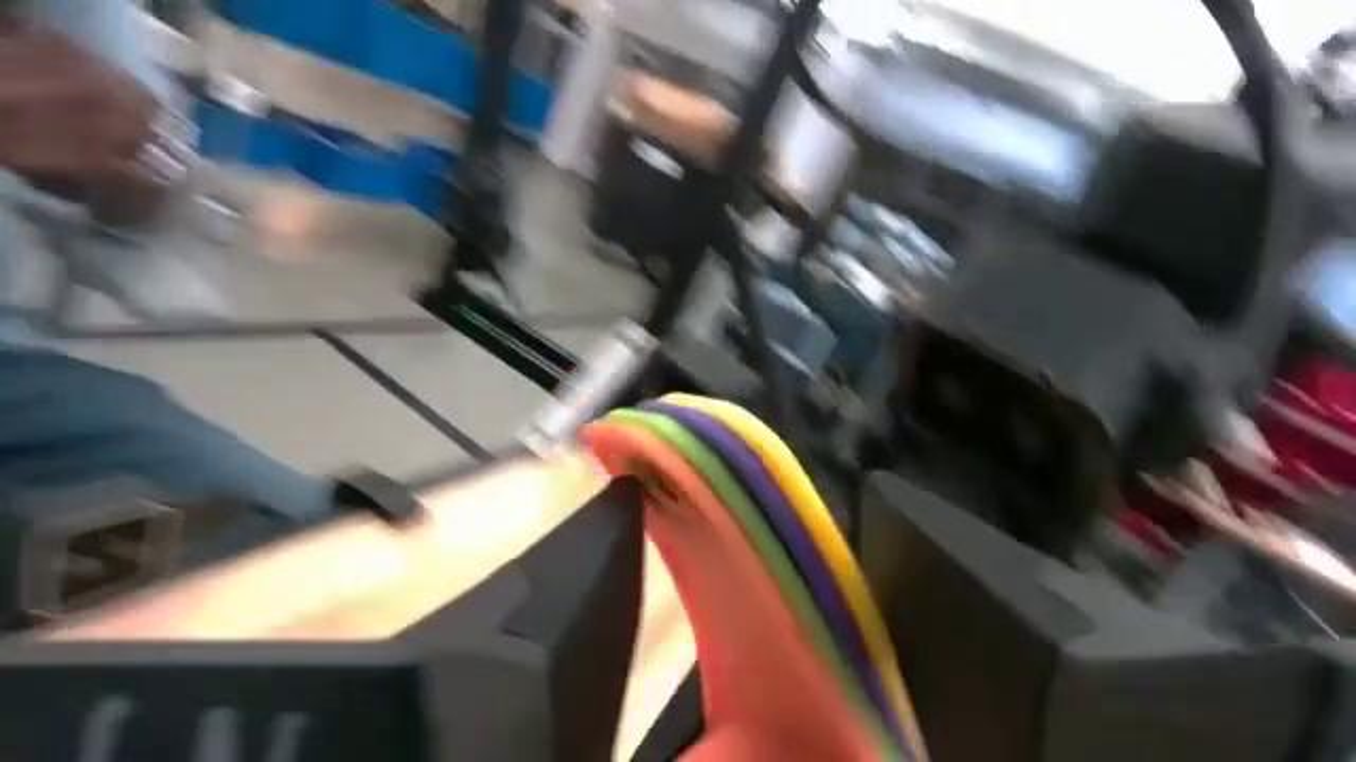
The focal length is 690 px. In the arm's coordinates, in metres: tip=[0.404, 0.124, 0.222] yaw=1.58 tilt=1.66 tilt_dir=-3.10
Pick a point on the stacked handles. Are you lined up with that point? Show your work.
Stacked handles: pixel (746, 532)
Going straight down, the gripper lands: below the image
Error right in the image ≈ -0.002 m
Error up in the image ≈ -0.015 m, ignoring height (the point only appears above the landing spot because of the viewpoint)
Image right, in the arm's axes = (cos(yaw), sin(yaw)) = (cos(1.58), sin(1.58)) = (-0.009, 1.000)
Image up, in the arm's axes = (-sin(yaw), cos(yaw)) = (-1.000, -0.009)
Move = error right × image right + error up × image up = -0.002 × (-0.009, 1.000) + (-0.015) × (-1.000, -0.009) = (0.015, -0.002) m
New position = tip + move = (0.404, 0.124) + (0.015, -0.002) = (0.419, 0.122) m
Distance to move = √(0.015² + (-0.002)²) = 0.015 m
Lined up (within 0.02 m)? 0.015 < 0.02, so yes
